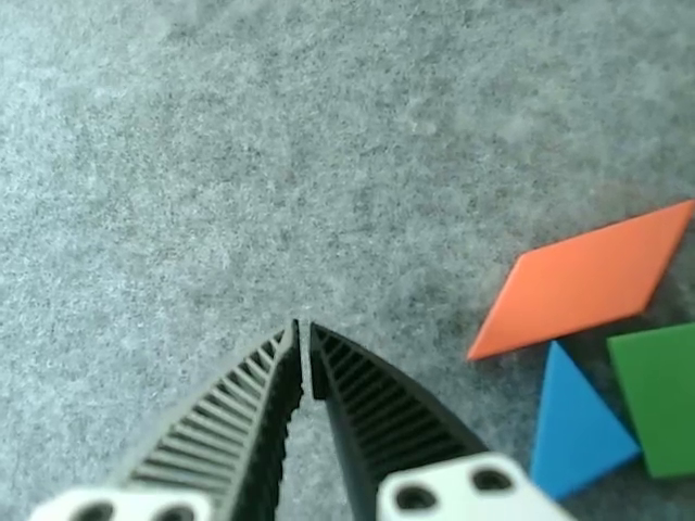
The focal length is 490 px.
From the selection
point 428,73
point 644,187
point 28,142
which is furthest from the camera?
point 28,142

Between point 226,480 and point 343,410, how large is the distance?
0.026 m

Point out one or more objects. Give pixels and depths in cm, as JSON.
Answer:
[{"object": "orange parallelogram", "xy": [581, 280], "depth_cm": 13.2}]

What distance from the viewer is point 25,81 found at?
24.3 centimetres

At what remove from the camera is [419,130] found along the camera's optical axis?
17.1 centimetres

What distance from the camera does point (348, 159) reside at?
17.7 centimetres

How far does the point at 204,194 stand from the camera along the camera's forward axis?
0.193 meters

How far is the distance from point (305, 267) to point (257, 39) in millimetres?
100

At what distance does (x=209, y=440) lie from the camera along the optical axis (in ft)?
0.289

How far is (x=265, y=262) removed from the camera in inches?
7.04

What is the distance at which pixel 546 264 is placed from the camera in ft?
0.447

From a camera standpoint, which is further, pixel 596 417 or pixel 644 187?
pixel 644 187

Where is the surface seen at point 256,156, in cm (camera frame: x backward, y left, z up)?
(-18.9, 3.5, 4.3)

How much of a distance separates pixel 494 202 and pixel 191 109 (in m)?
0.130

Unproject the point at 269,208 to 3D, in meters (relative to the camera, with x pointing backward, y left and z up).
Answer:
(-0.183, 0.029, 0.022)

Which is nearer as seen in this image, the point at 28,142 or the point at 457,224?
the point at 457,224

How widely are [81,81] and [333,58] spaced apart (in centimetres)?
12.8

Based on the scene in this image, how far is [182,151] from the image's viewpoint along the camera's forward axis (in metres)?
0.202
